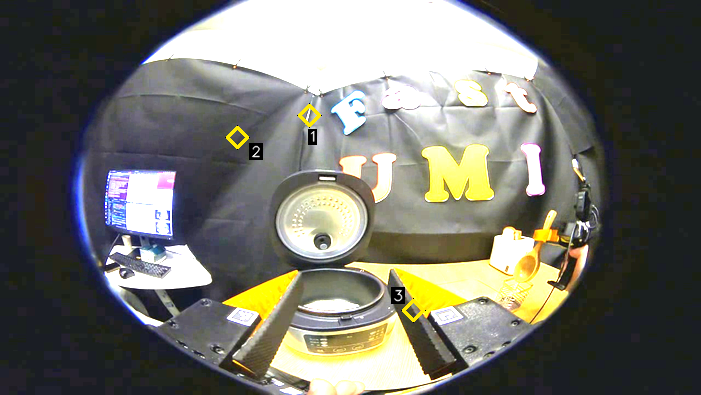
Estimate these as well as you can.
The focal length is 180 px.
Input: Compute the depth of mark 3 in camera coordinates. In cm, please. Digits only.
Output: 7.5
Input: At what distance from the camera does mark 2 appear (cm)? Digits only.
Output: 74.1
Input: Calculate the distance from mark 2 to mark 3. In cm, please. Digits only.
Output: 102.2
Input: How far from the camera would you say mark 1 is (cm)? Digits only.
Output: 113.7
